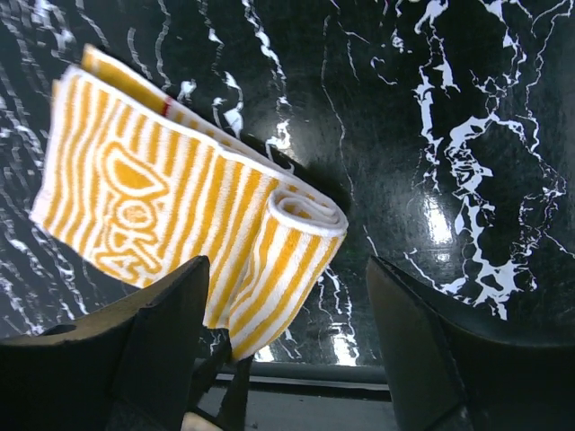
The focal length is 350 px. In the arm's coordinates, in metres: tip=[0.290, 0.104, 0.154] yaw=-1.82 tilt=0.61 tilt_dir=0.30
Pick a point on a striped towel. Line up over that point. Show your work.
Striped towel: at (148, 189)
Spot straight below the gripper: (352, 182)
Gap right in the image ≈ -0.176 m
Gap up in the image ≈ -0.012 m
Image right, in the arm's axes = (cos(yaw), sin(yaw)) = (cos(-1.82), sin(-1.82)) = (-0.247, -0.969)
Image up, in the arm's axes = (-sin(yaw), cos(yaw)) = (0.969, -0.247)
Move = gap right × image right + gap up × image up = -0.176 × (-0.247, -0.969) + (-0.012) × (0.969, -0.247) = (0.032, 0.174) m
New position = tip + move = (0.290, 0.104) + (0.032, 0.174) = (0.322, 0.278) m
Distance to move = √(0.032² + 0.174²) = 0.177 m
Already lined up (within 0.02 m)? 0.177 ≥ 0.02, so no
